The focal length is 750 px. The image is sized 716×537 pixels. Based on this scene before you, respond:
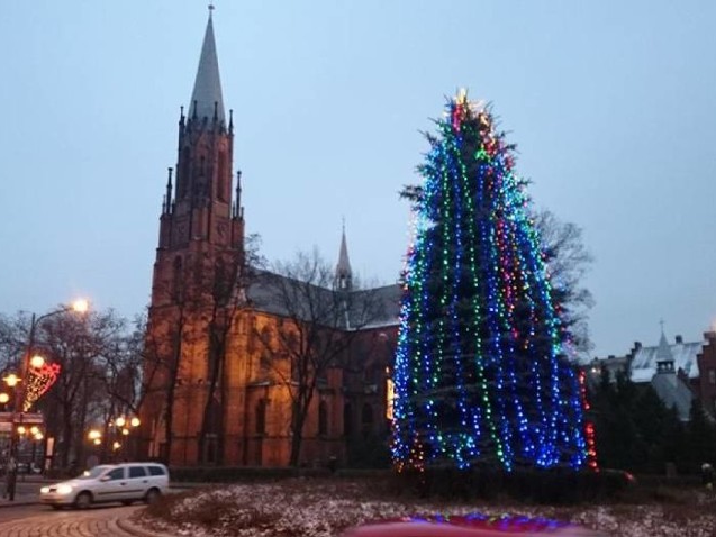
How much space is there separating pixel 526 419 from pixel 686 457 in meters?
28.1

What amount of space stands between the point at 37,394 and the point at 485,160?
20.0 metres

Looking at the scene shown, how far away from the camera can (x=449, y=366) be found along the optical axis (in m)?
20.9

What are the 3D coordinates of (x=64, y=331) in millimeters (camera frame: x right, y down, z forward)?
(-20656, 4471, 52539)

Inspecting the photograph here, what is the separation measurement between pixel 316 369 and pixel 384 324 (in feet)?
65.9

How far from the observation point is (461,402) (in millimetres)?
20314

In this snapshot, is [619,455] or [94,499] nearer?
[94,499]

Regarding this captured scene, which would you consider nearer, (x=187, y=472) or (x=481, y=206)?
(x=481, y=206)

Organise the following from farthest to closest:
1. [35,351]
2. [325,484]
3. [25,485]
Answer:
[35,351], [25,485], [325,484]

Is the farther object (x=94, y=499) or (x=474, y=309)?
(x=94, y=499)

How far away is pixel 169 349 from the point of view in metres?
54.4

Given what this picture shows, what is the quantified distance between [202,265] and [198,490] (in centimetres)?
3114

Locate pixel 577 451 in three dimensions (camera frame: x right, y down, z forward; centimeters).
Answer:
(594, 495, 2060)

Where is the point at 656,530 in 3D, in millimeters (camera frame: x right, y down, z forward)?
(5402, 4745, 13771)

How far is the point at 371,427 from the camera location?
6549cm

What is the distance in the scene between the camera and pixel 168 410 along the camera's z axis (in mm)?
50215

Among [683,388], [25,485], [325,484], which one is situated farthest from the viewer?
[683,388]

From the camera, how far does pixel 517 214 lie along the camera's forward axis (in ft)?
73.6

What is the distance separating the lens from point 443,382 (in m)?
20.9

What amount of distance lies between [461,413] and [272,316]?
148 feet

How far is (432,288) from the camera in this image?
21.8 meters

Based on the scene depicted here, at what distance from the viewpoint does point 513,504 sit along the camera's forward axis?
17.7 metres

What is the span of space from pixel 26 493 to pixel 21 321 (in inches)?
1131
